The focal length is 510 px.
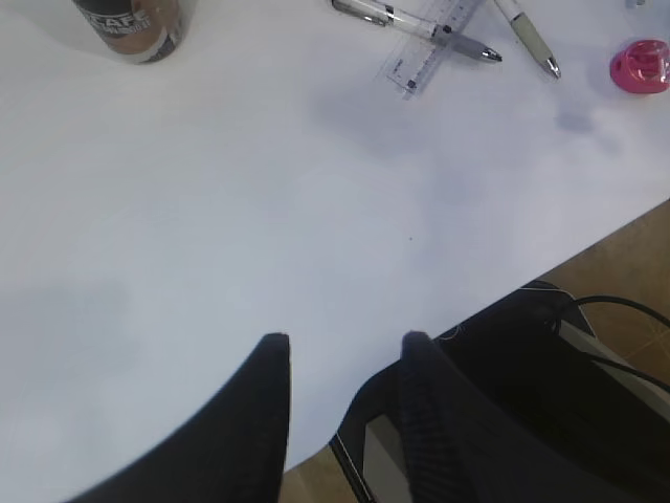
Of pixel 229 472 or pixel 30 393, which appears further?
pixel 30 393

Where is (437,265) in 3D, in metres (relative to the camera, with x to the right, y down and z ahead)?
(0.073, 0.023, 0.372)

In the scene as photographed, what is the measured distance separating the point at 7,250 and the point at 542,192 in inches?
14.92

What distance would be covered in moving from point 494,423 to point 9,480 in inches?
14.71

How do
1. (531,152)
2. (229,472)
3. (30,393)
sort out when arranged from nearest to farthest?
(229,472), (30,393), (531,152)

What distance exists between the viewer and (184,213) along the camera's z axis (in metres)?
0.363

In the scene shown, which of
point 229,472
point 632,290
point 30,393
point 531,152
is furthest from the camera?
point 632,290

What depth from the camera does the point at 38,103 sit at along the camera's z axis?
365mm

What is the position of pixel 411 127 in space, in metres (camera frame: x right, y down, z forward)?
(0.056, -0.079, 0.381)

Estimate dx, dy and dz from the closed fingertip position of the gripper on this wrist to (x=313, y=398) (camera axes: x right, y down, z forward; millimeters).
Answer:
(-18, 82, 236)

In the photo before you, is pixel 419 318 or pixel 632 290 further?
pixel 632 290

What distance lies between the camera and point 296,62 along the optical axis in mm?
380

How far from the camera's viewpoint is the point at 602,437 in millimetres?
554

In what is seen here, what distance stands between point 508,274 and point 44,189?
33.2cm

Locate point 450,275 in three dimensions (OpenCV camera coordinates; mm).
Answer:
(83, 29, 372)

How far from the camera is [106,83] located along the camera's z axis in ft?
1.211

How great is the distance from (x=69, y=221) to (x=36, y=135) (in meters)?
0.065

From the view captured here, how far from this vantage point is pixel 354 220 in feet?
1.218

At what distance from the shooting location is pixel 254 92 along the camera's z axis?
376mm

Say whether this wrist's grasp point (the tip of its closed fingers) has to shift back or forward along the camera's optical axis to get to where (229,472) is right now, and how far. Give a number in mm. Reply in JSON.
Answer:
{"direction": "back", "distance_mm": 53}

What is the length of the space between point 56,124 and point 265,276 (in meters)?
0.181

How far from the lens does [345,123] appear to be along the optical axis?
37.8 centimetres

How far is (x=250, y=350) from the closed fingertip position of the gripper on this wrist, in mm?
249

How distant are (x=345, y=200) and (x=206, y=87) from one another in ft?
0.425

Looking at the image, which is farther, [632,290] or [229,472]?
[632,290]

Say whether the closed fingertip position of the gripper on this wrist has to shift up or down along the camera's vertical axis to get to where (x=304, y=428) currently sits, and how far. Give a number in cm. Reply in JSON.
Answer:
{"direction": "down", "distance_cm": 10.1}

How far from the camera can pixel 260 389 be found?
0.298 feet
